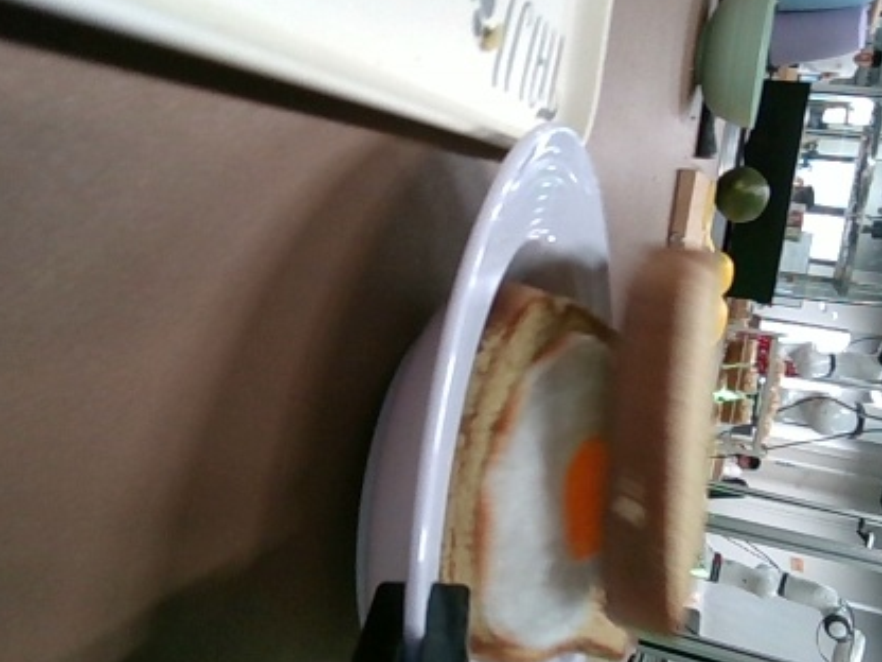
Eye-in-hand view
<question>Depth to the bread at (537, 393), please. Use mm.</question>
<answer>208mm.</answer>
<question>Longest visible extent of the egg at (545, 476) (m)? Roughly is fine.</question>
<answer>It comes to about 0.08m.</answer>
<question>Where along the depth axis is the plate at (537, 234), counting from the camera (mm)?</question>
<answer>Around 218mm.</answer>
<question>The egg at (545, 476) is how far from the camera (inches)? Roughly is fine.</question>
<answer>8in from the camera.</answer>
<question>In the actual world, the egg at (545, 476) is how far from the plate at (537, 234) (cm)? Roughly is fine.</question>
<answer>6cm or so.</answer>
